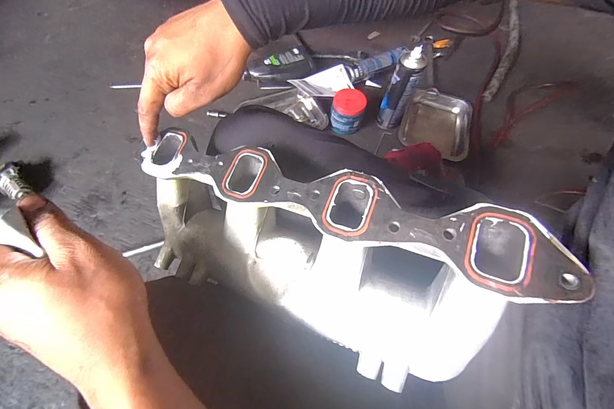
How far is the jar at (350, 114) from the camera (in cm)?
88.8
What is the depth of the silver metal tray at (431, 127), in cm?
91.0
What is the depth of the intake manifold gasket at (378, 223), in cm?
27.2
